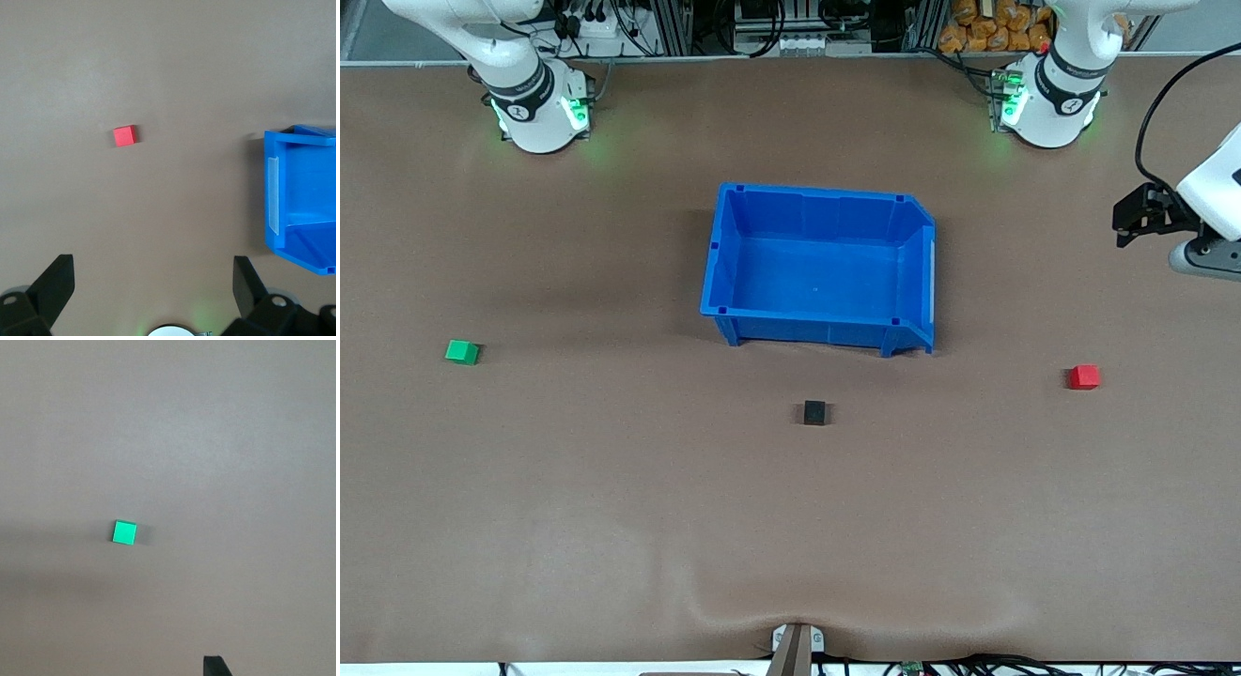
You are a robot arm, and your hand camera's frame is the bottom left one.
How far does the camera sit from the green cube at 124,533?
60.9 centimetres.
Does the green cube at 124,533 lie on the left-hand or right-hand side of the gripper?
Right.
